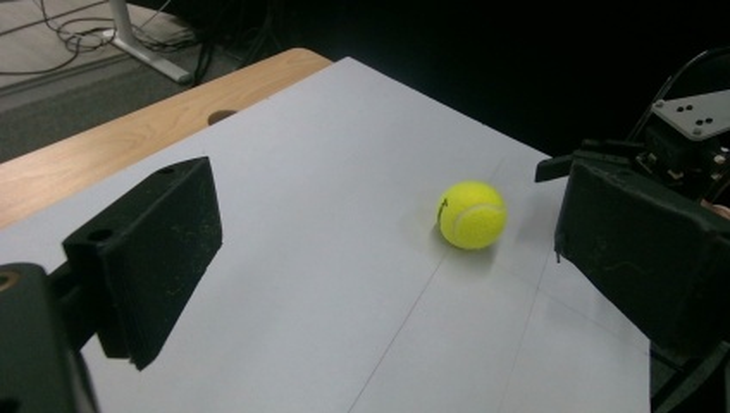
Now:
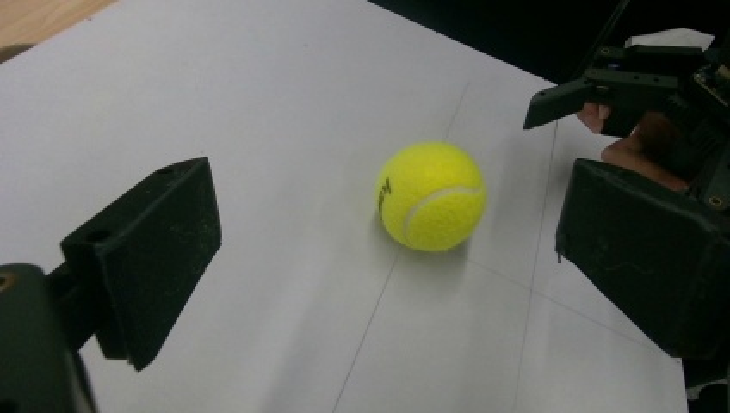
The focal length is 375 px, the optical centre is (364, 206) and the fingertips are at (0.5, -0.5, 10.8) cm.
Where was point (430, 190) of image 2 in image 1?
[471, 205]
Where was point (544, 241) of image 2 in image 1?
[551, 260]
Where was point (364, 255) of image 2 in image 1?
[425, 248]
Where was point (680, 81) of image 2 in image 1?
[630, 160]
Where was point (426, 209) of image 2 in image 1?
[468, 215]
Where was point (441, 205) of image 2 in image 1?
[477, 214]
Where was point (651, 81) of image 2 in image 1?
[613, 159]
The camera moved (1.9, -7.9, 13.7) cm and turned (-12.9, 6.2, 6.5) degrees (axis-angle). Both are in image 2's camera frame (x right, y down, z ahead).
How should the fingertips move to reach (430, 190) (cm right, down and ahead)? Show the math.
In image 1: (471, 205)
Lens distortion: small
Without the rotation = (471, 205) rotated by (12.9, -6.2, -6.5) degrees = (425, 110)
Disparity in y = 110 - 190 = -80 px
Pixels from centre = 110 - 206 = -96 px
Depth = (focal length * move down - pixels from centre * move ahead) / disparity = (375 * (-7.9) - (-96) * 13.7) / (-80) = (-2962.5 - (-1315.2)) / (-80) = -1647.3 / (-80) = 20.6 cm
Right of the camera = (x - centre x) * depth / focal length = (430 - 364) * 20.6 / 375 = 3.6 cm
Down from the camera = (y - centre y) * depth / focal length = (190 - 206) * 20.6 / 375 = -0.9 cm
From the fingertips = (right, down, depth) - fingertips = (3.6, -0.9, 20.6) - (0.5, -0.5, 10.8) = (3.1, -0.4, 9.8) cm
Is that point where the fingertips would close? no
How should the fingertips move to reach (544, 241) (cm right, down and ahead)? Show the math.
In image 1: (551, 260)
Lens distortion: small
Without the rotation = (551, 260) rotated by (12.9, -6.2, -6.5) degrees = (503, 156)
Disparity in y = 156 - 241 = -85 px
Pixels from centre = 156 - 206 = -50 px
Depth = (focal length * move down - pixels from centre * move ahead) / disparity = (375 * (-7.9) - (-50) * 13.7) / (-85) = (-2962.5 - (-685)) / (-85) = -2277.5 / (-85) = 26.8 cm
Right of the camera = (x - centre x) * depth / focal length = (544 - 364) * 26.8 / 375 = 12.9 cm
Down from the camera = (y - centre y) * depth / focal length = (241 - 206) * 26.8 / 375 = 2.5 cm
From the fingertips = (right, down, depth) - fingertips = (12.9, 2.5, 26.8) - (0.5, -0.5, 10.8) = (12.4, 3.0, 16.0) cm
Is that point where the fingertips would close? no
